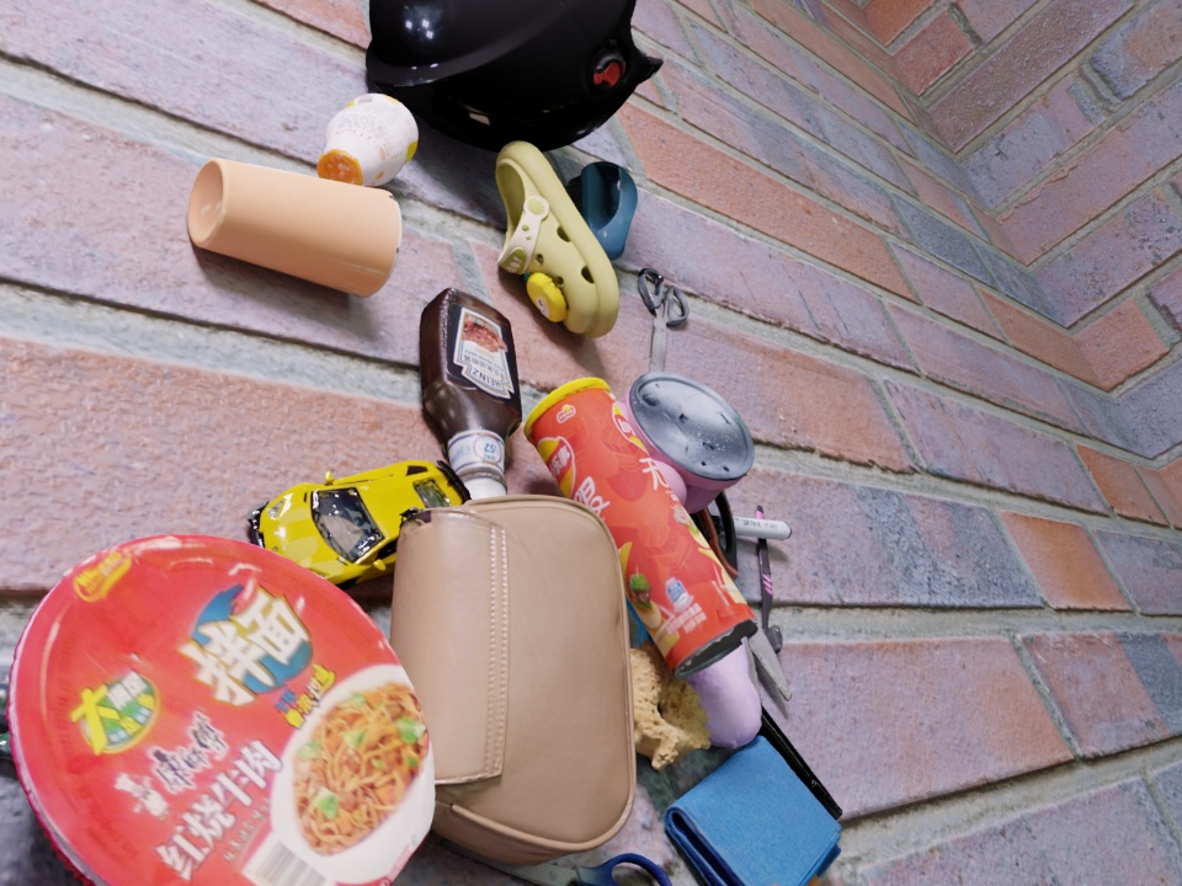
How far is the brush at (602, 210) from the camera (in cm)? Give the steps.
Edges: (571, 178), (620, 257)
True size across the view ≈ 9.2 cm
Apparent size = √((620 − 571)² + (257 − 178)²) = 93 px
Focal length ≈ 1130 px
Depth = focal length × true size / apparent size = 1130 × 9.2 / 93 = 111.8 cm
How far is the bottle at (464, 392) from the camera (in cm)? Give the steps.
Edges: (463, 291), (477, 499)
True size across the view ≈ 15.0 cm
Apparent size = √((477 − 463)² + (499 − 291)²) = 208 px
Depth = focal length × true size / apparent size = 1130 × 15.0 / 208 = 81.5 cm
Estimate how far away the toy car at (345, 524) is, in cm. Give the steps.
Edges: (257, 545), (455, 474)
True size across the view ≈ 12.7 cm
Apparent size = √((455 − 257)² + (545 − 474)²) = 210 px
Depth = focal length × true size / apparent size = 1130 × 12.7 / 210 = 68.3 cm
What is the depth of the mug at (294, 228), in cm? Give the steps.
Edges: (189, 196), (399, 249)
True size across the view ≈ 14.7 cm
Apparent size = √((399 − 189)² + (249 − 196)²) = 217 px
Depth = focal length × true size / apparent size = 1130 × 14.7 / 217 = 76.5 cm
